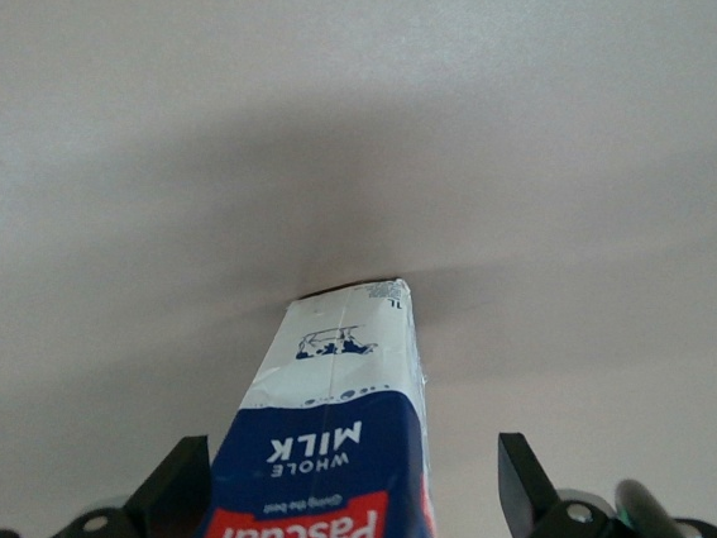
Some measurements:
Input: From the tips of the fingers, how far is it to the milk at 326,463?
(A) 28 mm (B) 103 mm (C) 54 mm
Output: A
